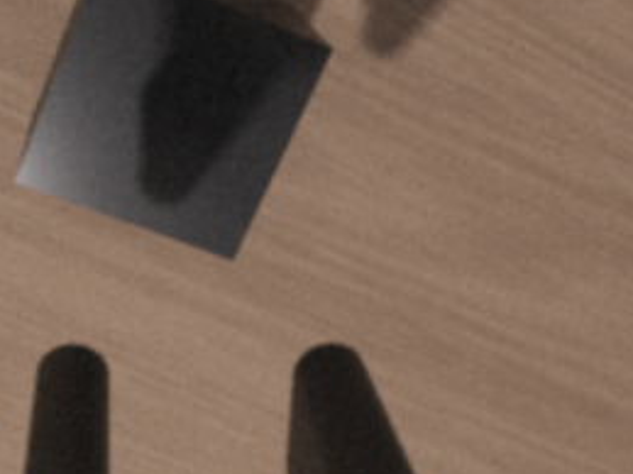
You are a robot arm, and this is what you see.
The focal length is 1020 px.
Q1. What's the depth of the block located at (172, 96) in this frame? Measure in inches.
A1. 5.6in.

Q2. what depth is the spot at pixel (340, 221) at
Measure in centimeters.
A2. Its depth is about 19.3cm.

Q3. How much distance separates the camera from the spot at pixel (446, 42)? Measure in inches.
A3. About 7.2in.

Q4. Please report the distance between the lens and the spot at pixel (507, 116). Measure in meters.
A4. That's 0.191m.

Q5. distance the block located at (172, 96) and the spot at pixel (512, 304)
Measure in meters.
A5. Around 0.092m, point to point.

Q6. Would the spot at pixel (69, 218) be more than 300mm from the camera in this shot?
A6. nope

